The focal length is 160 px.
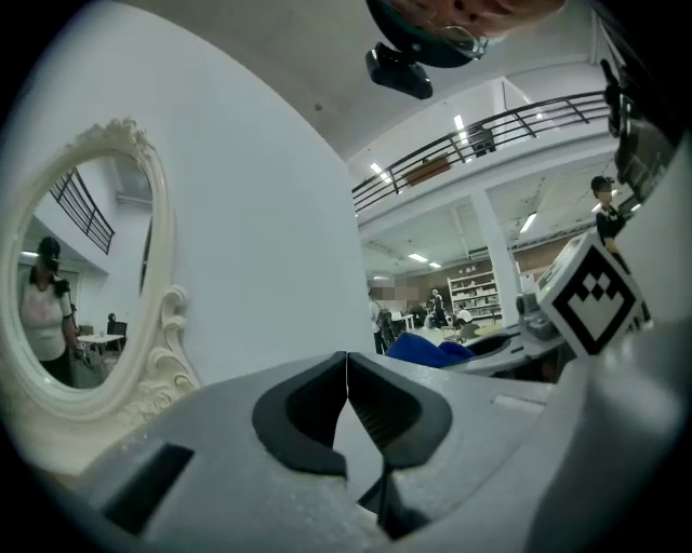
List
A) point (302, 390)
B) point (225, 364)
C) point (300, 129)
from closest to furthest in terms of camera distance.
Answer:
1. point (302, 390)
2. point (225, 364)
3. point (300, 129)

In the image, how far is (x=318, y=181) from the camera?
29.56 inches

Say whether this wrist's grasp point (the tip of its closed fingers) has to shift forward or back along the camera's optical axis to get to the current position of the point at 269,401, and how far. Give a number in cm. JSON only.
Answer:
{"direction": "back", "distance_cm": 5.8}

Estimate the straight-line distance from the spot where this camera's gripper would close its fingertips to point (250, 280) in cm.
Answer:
41.7

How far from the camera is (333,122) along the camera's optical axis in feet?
9.743

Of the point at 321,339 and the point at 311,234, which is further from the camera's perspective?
the point at 311,234

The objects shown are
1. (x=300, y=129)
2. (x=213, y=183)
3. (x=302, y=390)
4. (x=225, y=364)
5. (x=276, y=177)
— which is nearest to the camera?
(x=302, y=390)

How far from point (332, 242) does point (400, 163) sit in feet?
11.180

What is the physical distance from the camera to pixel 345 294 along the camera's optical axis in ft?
2.281

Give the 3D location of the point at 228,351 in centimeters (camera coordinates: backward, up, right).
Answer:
(-33.0, -19.6, -29.1)

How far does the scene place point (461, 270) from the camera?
5.061 meters

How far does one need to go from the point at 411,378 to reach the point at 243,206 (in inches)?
22.44

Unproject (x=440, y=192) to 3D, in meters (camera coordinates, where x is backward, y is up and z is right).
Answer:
(-2.258, 1.287, 1.507)

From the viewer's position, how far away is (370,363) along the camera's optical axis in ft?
0.291

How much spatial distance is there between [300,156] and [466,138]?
3.497m

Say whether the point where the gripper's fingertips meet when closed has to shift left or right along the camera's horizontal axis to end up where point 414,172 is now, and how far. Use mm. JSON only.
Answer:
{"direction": "right", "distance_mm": 1334}

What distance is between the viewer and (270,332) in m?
0.426

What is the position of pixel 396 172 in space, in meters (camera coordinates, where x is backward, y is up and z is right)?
(-3.034, 2.113, 1.041)

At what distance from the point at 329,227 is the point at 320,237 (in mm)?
88

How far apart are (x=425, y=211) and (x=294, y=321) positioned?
2702 mm

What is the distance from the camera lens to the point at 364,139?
3.320 meters

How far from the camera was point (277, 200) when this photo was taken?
1.776 ft

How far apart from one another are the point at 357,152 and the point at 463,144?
99.67 inches

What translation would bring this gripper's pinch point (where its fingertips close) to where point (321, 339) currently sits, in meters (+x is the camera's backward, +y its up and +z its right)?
(-0.434, -0.182, -0.095)

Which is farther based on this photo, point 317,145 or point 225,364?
point 317,145

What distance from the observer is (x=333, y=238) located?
2.402ft

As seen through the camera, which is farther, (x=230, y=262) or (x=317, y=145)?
(x=317, y=145)
